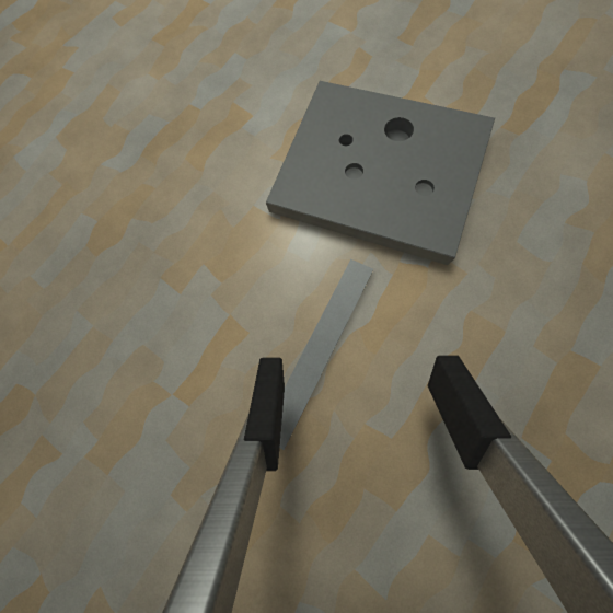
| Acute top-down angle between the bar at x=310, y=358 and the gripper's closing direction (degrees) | 62 |
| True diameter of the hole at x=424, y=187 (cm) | 1.2 |
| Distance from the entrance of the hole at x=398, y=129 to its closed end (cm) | 1.0 |
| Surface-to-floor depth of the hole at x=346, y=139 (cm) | 0.7 |
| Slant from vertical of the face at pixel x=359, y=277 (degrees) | 90 |
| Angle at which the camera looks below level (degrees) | 76 |
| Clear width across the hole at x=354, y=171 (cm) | 1.2 |
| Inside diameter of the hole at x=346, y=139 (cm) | 0.9 |
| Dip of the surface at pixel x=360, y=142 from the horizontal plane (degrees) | 0 |
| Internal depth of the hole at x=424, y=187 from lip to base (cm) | 0.3 |
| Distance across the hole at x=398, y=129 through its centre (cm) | 1.9 |
